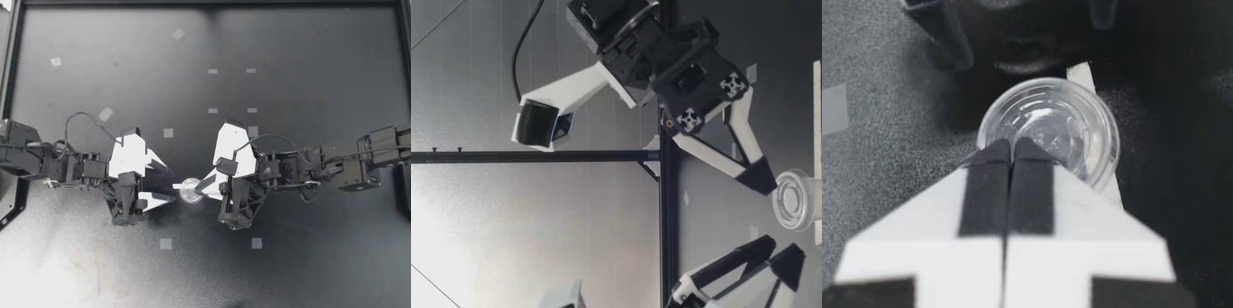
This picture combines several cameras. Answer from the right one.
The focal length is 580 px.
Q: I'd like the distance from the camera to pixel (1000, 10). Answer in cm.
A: Somewhere near 24.2 centimetres.
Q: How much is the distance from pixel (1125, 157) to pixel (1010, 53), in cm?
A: Roughly 6.4 centimetres in a straight line.
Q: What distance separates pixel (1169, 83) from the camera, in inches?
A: 8.5 inches, roughly.
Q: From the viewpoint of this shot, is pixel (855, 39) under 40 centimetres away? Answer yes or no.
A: Yes
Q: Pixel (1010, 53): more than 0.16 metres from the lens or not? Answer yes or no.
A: Yes
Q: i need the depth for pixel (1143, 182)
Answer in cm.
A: Its depth is about 20.7 centimetres.
